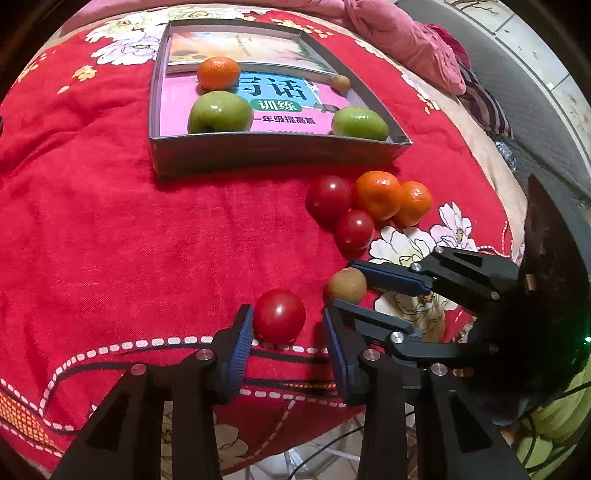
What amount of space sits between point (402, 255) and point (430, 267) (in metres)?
0.04

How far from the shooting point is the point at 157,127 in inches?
4.89

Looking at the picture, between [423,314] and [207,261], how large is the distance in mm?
178

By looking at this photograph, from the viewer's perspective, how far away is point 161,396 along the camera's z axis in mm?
63

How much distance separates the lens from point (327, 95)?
0.22 meters

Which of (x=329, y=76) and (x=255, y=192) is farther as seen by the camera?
(x=329, y=76)

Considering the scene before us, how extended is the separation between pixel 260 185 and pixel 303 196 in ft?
0.10

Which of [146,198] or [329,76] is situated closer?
[146,198]

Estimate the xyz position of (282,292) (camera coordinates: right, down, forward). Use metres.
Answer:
(-0.005, 0.021, 0.119)

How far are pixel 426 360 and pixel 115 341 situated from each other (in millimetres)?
163

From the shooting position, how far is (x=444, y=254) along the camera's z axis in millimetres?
138

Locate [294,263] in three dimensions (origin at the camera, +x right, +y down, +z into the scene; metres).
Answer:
(0.002, 0.007, 0.143)

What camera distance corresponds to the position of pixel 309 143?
0.14m

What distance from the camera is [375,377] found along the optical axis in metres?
0.07

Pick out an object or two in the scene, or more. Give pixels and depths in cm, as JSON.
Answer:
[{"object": "red tomato", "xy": [279, 315], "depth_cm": 11.1}]

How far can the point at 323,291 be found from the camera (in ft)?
0.47

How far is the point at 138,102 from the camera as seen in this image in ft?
0.44

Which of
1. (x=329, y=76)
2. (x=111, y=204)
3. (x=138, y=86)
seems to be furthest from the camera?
(x=329, y=76)
